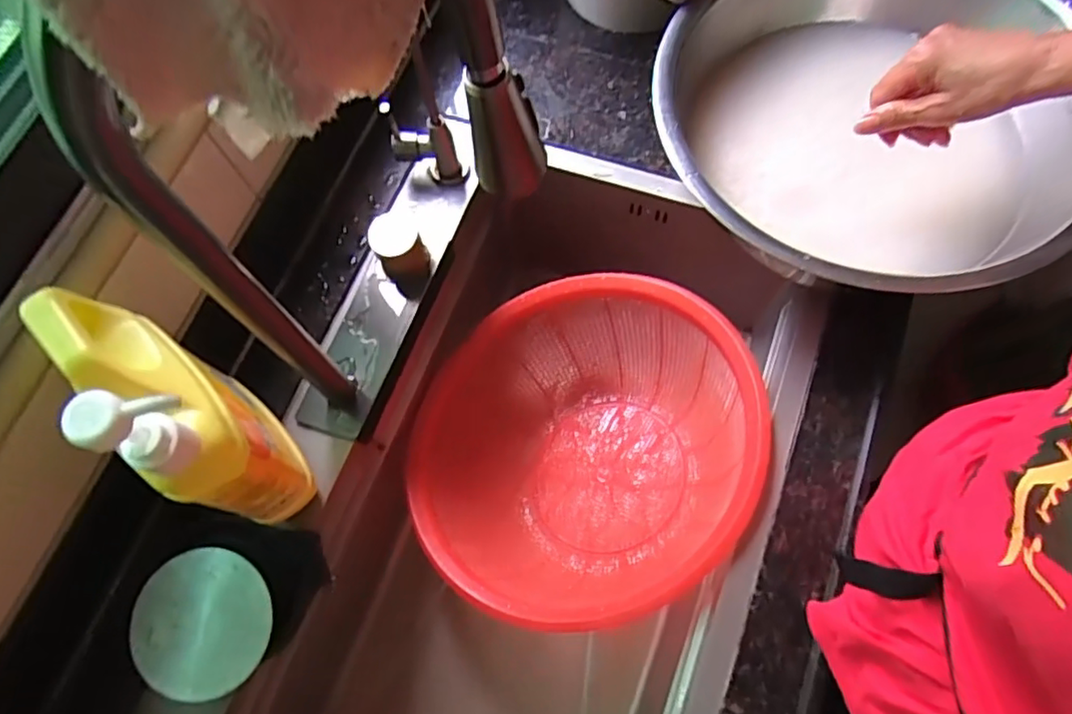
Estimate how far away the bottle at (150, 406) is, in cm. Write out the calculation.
Edges: (21, 320), (316, 487)
Actual span ≈ 23.4 cm
Span in the image = √((316 − 21)² + (487 − 320)²) = 339 px
Focal length ≈ 600 px
Distance from the camera = focal length × actual span ÷ span in the image = 600 × 23.4 ÷ 339 = 41.4 cm
